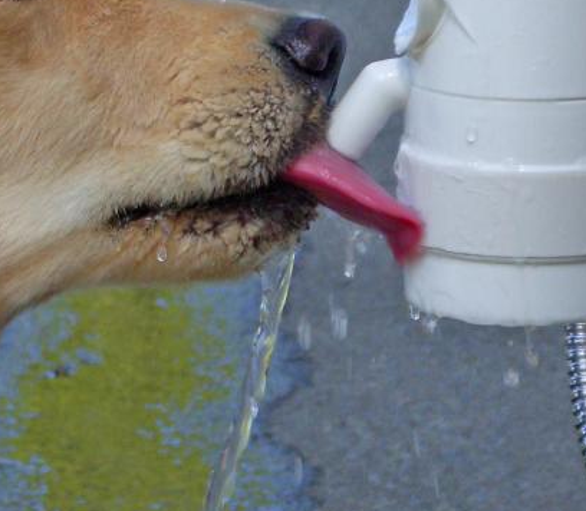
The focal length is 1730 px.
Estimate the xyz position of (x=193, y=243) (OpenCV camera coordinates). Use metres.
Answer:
(-0.15, -0.02, 2.57)

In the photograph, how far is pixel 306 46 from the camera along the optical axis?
8.70 ft

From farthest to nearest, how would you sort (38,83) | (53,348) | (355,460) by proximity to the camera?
(53,348) > (355,460) > (38,83)

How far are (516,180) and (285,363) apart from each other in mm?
2943

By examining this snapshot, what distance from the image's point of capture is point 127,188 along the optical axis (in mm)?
2565

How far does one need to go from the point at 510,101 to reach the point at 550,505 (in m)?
2.26

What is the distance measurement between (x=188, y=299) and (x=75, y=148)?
2654 millimetres

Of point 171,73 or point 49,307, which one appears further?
point 49,307

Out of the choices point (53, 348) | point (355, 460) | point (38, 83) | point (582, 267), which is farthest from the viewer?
point (53, 348)

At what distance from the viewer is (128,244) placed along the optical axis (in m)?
2.57

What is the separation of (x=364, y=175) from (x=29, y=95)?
608mm

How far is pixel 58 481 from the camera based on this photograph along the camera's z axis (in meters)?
4.13

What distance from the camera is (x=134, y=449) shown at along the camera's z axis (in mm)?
4263

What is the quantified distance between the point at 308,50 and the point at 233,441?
27.9 inches

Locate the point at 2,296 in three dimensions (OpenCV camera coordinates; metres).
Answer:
(-0.43, 0.06, 2.59)

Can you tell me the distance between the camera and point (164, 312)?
5114mm

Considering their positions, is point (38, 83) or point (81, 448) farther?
point (81, 448)

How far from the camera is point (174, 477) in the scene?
162 inches

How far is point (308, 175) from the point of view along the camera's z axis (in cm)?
250

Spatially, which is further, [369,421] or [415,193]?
[369,421]

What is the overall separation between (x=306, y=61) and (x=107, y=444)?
1.88 meters

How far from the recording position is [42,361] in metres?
4.81

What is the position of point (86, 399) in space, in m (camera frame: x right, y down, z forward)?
(-0.54, 0.38, 4.55)
